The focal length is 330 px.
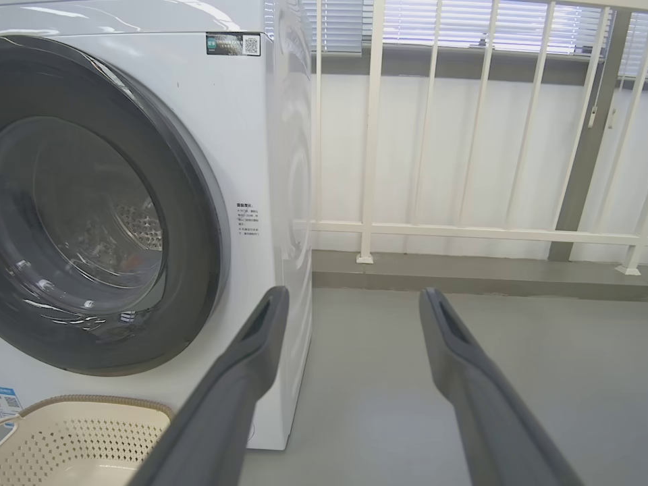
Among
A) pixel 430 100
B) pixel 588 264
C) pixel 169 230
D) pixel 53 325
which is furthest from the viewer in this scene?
pixel 588 264

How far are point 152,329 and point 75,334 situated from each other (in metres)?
0.133

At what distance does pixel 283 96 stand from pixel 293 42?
11.0 cm

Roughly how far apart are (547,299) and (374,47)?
1.062m

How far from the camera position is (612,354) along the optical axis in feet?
2.743

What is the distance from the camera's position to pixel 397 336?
0.941 m

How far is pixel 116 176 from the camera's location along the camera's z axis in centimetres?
47.9

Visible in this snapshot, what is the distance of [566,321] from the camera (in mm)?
996

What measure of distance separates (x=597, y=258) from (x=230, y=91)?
1.551m

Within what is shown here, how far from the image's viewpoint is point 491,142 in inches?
45.14

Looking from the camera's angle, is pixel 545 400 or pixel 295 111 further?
pixel 545 400

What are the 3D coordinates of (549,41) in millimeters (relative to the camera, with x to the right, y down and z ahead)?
(758, -679, 1026)

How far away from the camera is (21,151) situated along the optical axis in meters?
0.478

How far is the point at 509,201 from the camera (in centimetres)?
118.4

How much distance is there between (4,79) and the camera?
0.398 meters

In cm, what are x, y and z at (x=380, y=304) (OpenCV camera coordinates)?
(19.5, 21.2, 111.0)

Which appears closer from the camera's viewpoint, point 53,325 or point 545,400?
point 53,325

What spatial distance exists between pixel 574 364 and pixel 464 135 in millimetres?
800

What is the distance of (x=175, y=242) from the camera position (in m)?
0.444

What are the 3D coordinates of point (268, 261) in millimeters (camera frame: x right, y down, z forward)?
(-78, 27, 472)

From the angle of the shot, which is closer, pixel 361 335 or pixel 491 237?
pixel 361 335

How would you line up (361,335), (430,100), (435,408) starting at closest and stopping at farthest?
(435,408) → (361,335) → (430,100)

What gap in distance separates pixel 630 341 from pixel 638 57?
93.8cm
